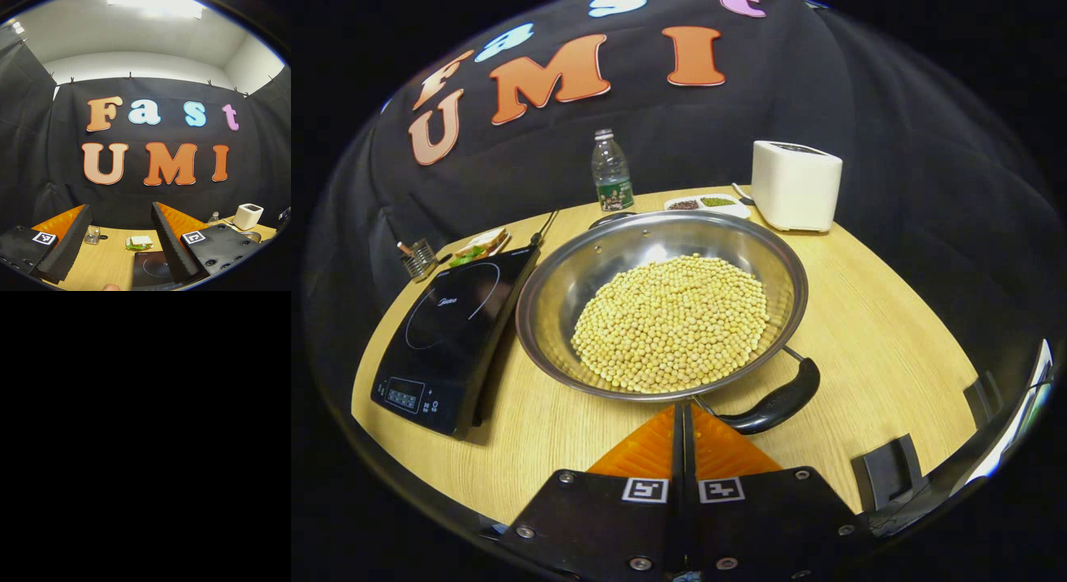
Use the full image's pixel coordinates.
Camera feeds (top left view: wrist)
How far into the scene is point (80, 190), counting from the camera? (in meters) About 0.736 meters from the camera.
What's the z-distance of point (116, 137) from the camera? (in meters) Point (116, 137) sits about 0.838 meters away.
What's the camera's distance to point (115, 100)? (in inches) That's 36.7 inches.
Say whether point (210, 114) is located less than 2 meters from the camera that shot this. Yes.
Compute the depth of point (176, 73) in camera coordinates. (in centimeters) 202.1 centimeters.
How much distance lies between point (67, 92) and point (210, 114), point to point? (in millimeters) 1237 millimeters or so.
